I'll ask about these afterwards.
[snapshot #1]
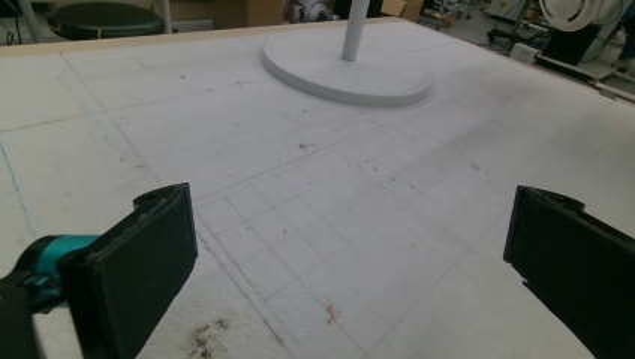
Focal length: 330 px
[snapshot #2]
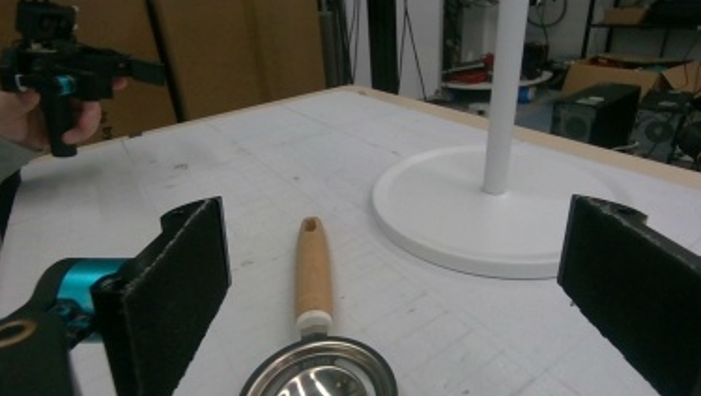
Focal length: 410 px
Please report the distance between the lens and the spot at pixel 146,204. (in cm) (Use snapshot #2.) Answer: 40.3
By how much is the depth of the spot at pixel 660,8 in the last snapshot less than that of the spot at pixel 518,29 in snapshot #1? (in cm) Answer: 72.1
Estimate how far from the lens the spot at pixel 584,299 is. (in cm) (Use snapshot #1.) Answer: 7.2
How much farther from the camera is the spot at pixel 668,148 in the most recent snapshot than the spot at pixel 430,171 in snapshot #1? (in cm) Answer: 116.3
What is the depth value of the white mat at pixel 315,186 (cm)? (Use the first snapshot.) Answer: 22.3
